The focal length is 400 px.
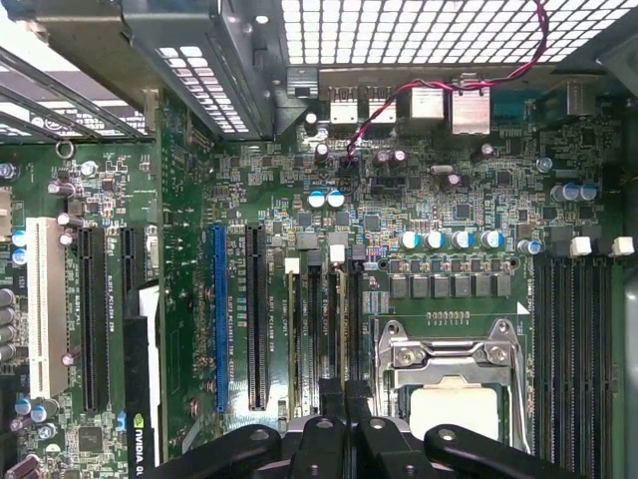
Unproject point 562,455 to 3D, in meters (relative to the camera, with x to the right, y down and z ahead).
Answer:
(0.124, 0.106, 0.197)

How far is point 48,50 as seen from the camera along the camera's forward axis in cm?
10.5

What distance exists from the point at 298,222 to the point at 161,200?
0.082 m

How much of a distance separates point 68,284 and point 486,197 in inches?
8.47

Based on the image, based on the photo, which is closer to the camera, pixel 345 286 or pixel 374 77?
pixel 374 77

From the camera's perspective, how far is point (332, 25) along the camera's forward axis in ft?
0.426

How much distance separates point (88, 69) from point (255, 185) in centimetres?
9.5

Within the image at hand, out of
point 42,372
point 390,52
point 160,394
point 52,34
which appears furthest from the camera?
point 42,372

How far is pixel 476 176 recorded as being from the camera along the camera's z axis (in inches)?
7.81

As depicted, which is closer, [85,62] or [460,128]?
[85,62]

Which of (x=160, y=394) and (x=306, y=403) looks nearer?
(x=160, y=394)

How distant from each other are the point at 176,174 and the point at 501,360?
0.172 metres

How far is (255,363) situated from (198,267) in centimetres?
6.2

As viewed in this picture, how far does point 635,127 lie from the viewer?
7.57 inches

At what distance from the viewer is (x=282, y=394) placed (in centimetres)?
19.8

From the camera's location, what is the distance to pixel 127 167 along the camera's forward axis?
19.7 centimetres

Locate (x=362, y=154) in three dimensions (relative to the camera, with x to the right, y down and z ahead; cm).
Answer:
(2.2, -4.5, 19.6)

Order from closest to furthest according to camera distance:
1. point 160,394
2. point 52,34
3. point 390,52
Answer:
point 52,34 < point 160,394 < point 390,52

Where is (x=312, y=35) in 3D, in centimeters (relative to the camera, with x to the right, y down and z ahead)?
(-0.2, -7.3, 13.6)

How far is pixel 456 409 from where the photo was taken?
0.192m

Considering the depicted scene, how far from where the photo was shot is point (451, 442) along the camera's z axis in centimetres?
9.2

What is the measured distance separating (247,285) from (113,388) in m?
0.087

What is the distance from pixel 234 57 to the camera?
11.2cm
